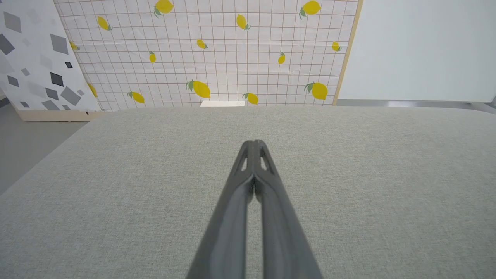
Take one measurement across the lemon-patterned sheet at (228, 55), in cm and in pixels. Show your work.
Actual size: about 125.0 cm
Edges: (76, 55), (344, 55)
Apparent size = 344 - 76 = 268 px
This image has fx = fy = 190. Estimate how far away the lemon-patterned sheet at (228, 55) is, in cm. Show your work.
Depth = focal length * actual size / apparent size = 190 * 125.0 / 268 = 88.6 cm
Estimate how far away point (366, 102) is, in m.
1.158
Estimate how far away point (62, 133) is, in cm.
100.1
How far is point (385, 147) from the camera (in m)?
0.315
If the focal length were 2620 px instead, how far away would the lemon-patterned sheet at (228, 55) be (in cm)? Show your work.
Depth = focal length * actual size / apparent size = 2620 * 125.0 / 268 = 1222.0 cm
